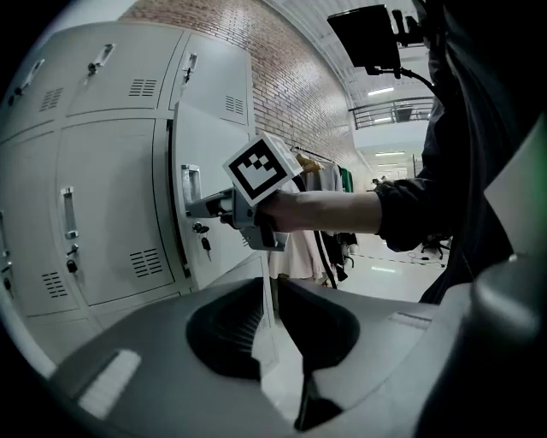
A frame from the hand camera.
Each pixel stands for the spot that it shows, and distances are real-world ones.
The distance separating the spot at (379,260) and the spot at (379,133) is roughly 343.3 cm.
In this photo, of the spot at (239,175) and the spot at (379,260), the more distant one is the spot at (379,260).
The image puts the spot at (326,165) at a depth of 93.8 cm.
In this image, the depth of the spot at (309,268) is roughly 78.1 cm.
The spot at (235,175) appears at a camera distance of 14.5 cm.
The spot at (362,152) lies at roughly 344.4 cm from the camera.
